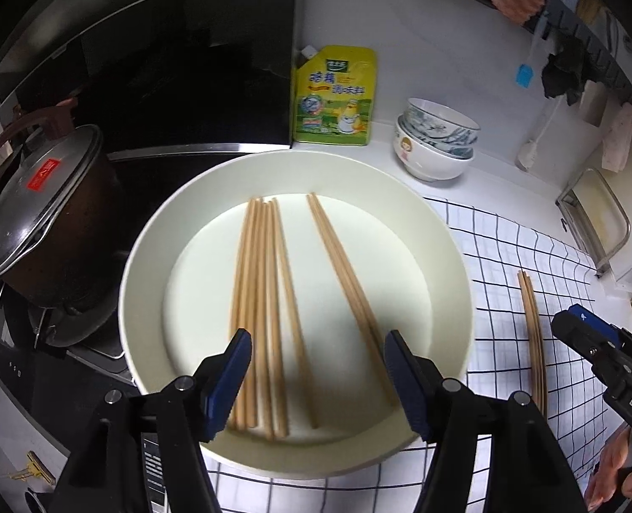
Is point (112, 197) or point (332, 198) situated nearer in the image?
point (112, 197)

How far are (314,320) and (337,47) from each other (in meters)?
0.393

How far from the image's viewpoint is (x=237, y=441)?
0.146m

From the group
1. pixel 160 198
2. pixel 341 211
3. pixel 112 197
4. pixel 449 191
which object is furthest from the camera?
pixel 449 191

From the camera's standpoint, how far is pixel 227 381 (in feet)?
0.264

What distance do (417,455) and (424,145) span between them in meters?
0.370

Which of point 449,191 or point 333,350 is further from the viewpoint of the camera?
point 449,191

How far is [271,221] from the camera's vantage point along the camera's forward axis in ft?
0.891

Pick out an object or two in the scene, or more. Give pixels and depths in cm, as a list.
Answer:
- round white plate [445,237]: 22.1 cm

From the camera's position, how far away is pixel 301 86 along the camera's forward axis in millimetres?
346

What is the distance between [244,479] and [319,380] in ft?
0.384

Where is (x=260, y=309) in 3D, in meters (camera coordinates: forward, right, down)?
(0.217, -0.048, 0.046)

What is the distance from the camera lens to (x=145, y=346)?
162mm

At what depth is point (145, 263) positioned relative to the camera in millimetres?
191

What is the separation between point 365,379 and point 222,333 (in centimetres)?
12.9

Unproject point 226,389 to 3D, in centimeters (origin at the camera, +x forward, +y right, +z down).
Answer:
(7.8, -3.2, 4.6)

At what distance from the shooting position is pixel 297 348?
20.4 centimetres

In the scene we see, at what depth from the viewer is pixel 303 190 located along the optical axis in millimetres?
295
